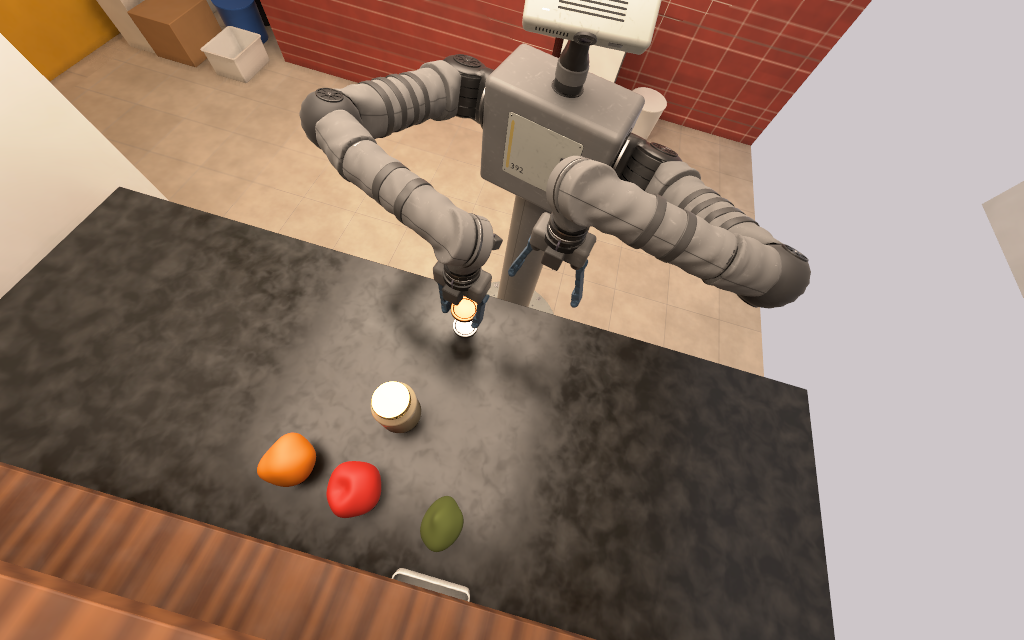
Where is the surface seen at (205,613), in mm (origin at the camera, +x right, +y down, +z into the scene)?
(-466, 446, 552)

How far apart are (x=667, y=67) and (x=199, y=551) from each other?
335.1 centimetres

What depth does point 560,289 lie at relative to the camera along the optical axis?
6.869 ft

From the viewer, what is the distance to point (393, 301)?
89.3cm

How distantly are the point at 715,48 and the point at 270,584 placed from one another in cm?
336.4

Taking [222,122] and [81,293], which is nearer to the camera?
[81,293]

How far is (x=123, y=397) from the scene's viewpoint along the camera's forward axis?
0.730 meters

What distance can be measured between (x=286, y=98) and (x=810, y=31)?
3386 mm

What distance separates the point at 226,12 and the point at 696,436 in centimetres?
370.9

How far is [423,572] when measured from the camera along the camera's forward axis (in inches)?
26.30

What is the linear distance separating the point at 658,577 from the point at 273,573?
0.689 metres

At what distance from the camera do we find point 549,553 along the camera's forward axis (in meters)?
0.706

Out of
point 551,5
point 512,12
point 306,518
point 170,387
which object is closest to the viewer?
point 551,5

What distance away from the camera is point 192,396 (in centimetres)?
74.6

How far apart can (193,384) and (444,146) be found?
2.171m

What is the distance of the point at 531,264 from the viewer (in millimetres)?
1266

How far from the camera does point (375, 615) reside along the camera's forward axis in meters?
0.575

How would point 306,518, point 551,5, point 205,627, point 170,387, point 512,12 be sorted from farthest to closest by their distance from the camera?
1. point 512,12
2. point 170,387
3. point 306,518
4. point 551,5
5. point 205,627

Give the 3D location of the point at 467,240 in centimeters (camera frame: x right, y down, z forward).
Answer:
(-6.4, -11.4, 51.8)

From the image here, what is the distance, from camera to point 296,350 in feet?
2.666

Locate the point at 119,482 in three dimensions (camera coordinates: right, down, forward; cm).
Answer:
(-72.4, 30.0, 66.9)

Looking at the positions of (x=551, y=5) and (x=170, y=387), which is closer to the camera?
(x=551, y=5)
